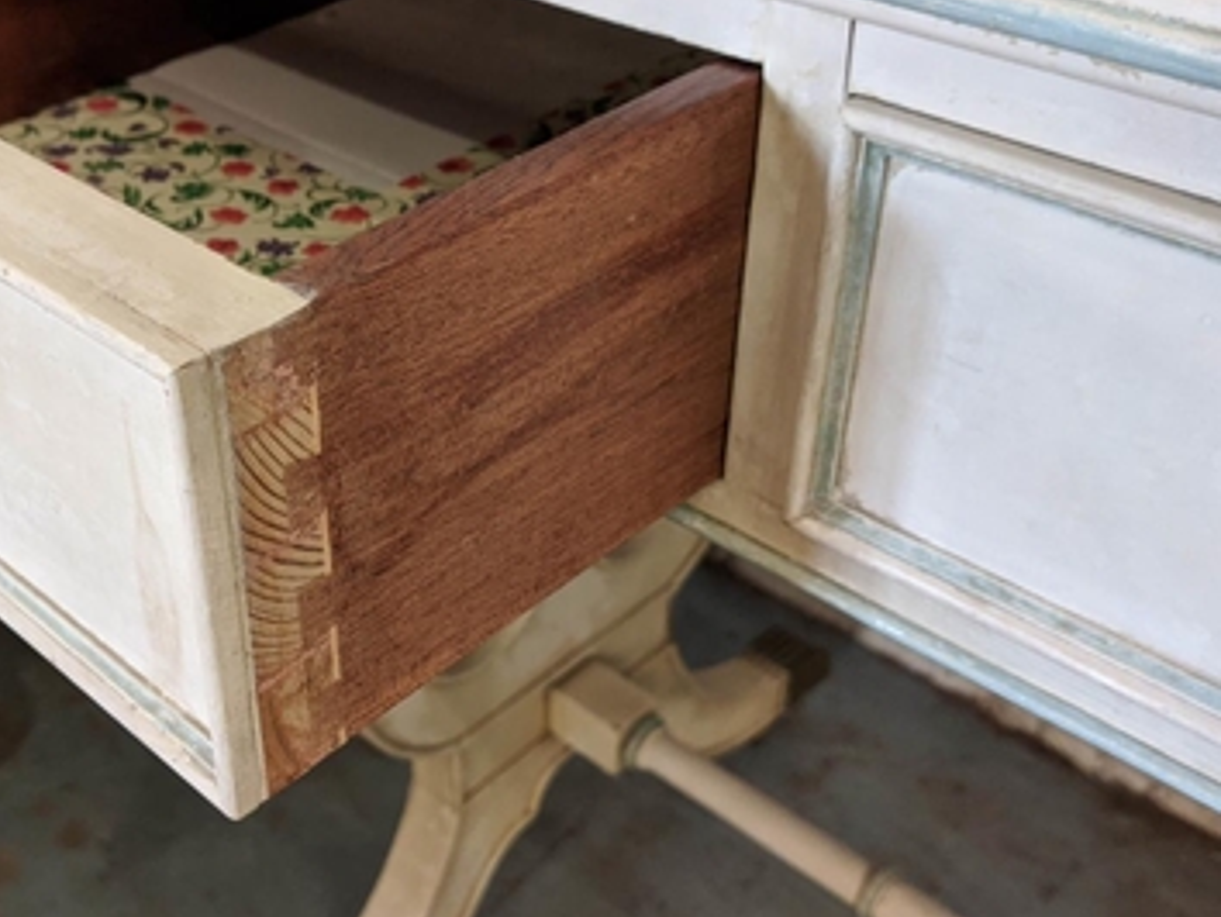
| depth reading for the wooden drawer side at [488, 405] (cm) | 75 |
| depth reading for the point at [922, 198] (cm) | 76 |
| depth reading for the point at [615, 370] (cm) | 79 |
| depth reading for the point at [874, 339] (cm) | 80 |
| depth reading for the point at [405, 298] (cm) | 70 |
| direct distance the point at [405, 298]–the wooden drawer side at [488, 405] (cm) | 6 |
